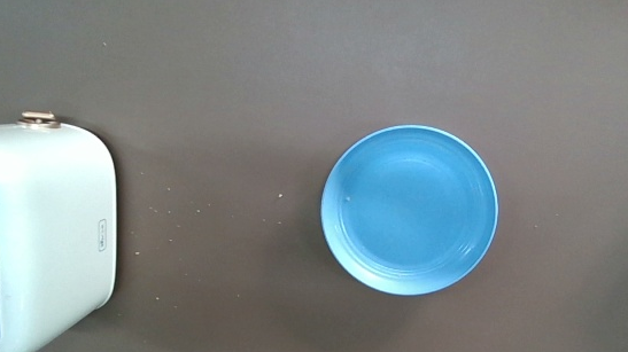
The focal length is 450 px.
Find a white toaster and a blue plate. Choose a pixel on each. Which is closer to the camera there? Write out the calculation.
White toaster: at (46, 174), depth ≈ 41.0 cm
Blue plate: at (410, 205), depth ≈ 52.0 cm
Compare the depths: 41.0 < 52.0
Answer: white toaster
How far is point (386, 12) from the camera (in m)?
0.474
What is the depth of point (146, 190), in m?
0.536
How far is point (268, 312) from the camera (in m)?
0.570
